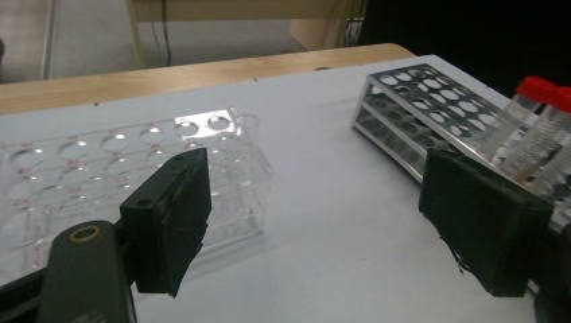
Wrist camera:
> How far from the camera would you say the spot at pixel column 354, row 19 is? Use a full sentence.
The depth of the spot at pixel column 354, row 19 is 174.3 centimeters.
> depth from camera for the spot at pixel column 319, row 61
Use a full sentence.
Seen from the camera, the spot at pixel column 319, row 61 lies at a depth of 53.4 centimeters.
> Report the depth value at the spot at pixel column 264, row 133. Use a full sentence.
The spot at pixel column 264, row 133 sits 33.6 centimeters from the camera.
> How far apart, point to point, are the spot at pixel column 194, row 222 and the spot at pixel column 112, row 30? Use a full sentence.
Measured point to point, the spot at pixel column 194, row 222 and the spot at pixel column 112, row 30 are 238.1 centimeters apart.
